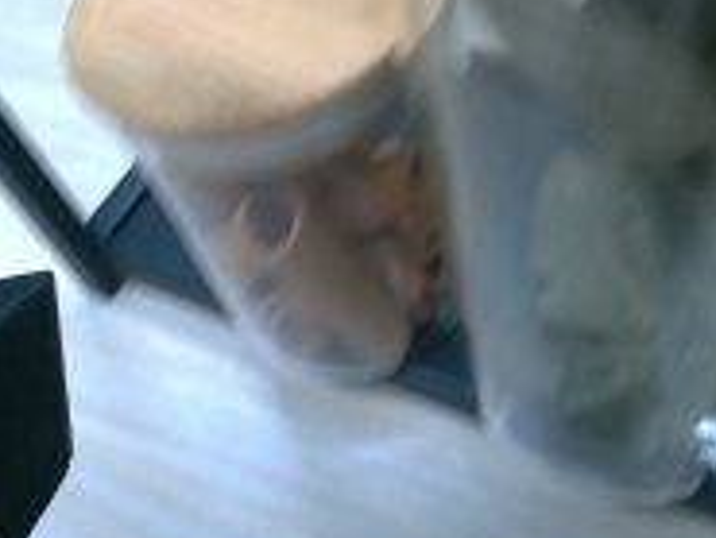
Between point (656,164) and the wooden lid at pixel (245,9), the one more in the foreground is point (656,164).
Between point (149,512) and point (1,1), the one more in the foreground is point (149,512).
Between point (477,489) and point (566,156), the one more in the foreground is point (566,156).
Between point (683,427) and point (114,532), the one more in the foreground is point (683,427).
